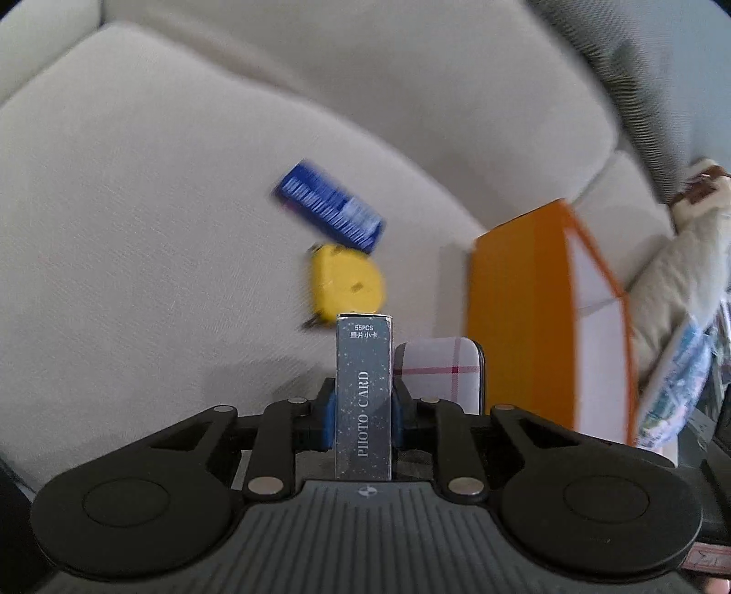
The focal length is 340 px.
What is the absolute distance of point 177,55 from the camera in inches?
8.96

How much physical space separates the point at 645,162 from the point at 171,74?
2.267ft

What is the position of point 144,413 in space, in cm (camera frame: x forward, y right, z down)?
(14.5, -12.0, 5.8)

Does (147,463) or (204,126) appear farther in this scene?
(204,126)

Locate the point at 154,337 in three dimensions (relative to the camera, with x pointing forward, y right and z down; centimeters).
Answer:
(16.1, -12.0, 1.9)

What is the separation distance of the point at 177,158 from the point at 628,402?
1.694 ft

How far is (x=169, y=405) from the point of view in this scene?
0.15 metres

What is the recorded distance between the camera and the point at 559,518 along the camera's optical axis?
4.6cm

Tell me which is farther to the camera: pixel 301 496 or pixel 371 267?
pixel 371 267

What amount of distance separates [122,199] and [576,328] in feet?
1.06

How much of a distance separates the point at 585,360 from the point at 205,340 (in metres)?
0.44

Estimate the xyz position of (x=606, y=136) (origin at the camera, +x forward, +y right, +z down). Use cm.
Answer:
(37.9, 34.8, -24.6)

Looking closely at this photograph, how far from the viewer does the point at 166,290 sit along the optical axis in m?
0.17

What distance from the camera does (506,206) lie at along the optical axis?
1.481ft

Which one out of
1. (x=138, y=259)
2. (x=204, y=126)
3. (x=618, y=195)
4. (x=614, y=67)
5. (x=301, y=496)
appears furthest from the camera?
(x=618, y=195)

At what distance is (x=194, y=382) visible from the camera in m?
0.17

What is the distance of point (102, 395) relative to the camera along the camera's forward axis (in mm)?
133

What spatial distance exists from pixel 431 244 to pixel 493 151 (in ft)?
0.57

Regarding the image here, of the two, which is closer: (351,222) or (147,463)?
(147,463)

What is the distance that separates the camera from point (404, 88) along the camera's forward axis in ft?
1.07

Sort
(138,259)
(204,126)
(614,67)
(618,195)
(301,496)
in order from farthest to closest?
1. (618,195)
2. (614,67)
3. (204,126)
4. (138,259)
5. (301,496)

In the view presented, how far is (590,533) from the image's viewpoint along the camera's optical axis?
41 millimetres

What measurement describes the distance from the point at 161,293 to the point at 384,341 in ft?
0.44
